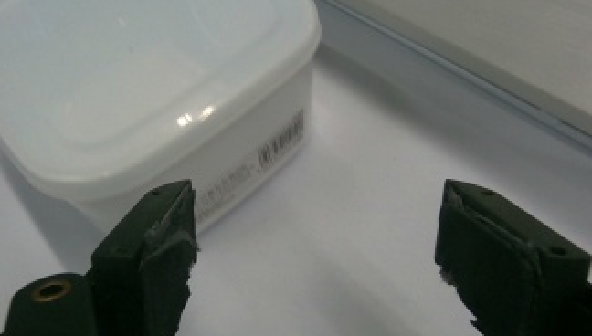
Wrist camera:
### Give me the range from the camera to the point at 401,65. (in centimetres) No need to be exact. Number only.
22

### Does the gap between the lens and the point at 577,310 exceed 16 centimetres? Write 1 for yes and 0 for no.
0

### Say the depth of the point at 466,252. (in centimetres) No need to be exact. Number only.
9

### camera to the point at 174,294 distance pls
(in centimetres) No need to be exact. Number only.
8

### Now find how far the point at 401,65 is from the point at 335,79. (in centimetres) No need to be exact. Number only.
4

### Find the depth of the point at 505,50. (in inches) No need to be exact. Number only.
8

